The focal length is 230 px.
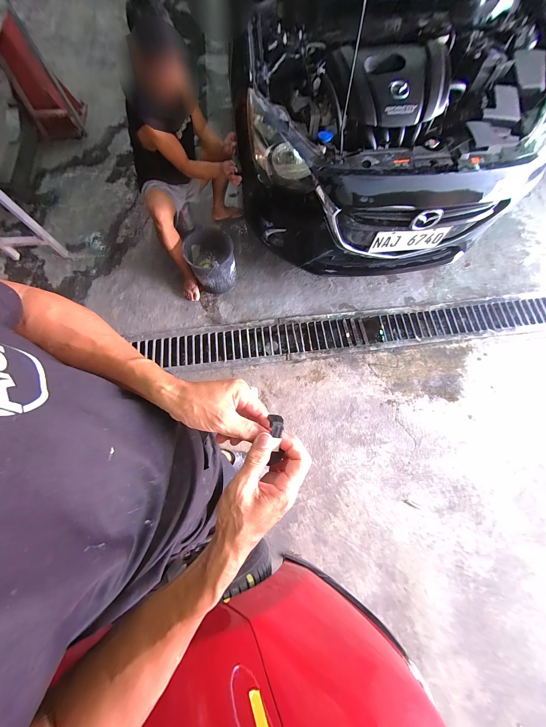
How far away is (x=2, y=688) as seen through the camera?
12.9cm

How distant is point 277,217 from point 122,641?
1.738 m

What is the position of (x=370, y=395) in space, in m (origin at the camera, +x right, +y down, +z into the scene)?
(0.606, 0.196, 1.427)

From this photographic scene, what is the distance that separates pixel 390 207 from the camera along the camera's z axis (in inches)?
40.92

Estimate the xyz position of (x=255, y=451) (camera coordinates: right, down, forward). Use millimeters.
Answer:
(-21, 106, 275)

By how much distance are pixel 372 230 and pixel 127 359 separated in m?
1.291

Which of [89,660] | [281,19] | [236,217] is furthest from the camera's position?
[236,217]

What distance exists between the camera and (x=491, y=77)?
115.6 cm

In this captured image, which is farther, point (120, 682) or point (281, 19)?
point (281, 19)

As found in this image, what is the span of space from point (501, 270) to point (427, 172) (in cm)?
142.3

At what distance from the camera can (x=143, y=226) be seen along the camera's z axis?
75.33 inches

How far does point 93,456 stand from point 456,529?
1746 mm

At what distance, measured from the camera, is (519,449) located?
148.6 centimetres

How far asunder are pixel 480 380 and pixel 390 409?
71.7cm

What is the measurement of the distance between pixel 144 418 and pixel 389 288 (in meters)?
1.877

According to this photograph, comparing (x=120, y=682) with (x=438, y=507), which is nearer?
(x=120, y=682)

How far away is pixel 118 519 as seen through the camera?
230 millimetres

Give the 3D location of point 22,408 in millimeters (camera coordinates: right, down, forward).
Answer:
(-185, 33, 170)

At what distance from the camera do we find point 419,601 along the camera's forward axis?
3.714ft

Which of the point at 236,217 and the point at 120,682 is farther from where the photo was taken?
the point at 236,217

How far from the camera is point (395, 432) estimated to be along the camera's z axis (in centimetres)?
137.0

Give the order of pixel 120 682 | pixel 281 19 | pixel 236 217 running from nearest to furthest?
pixel 120 682 → pixel 281 19 → pixel 236 217

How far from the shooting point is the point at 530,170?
1187mm
